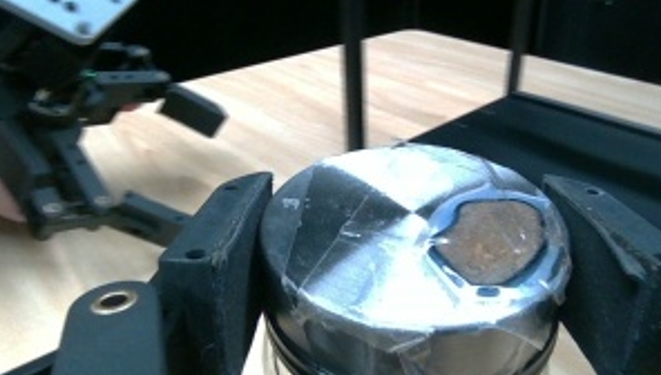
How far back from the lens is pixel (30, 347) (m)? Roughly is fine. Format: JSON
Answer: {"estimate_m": 0.24}
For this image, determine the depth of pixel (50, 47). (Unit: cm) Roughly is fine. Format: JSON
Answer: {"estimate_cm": 22}
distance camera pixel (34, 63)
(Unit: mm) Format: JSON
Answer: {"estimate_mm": 223}
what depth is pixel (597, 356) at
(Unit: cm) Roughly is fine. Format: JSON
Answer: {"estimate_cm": 8}
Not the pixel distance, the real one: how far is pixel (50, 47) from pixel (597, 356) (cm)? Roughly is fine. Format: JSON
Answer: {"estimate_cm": 24}
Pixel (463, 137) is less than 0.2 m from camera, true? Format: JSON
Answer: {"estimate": false}
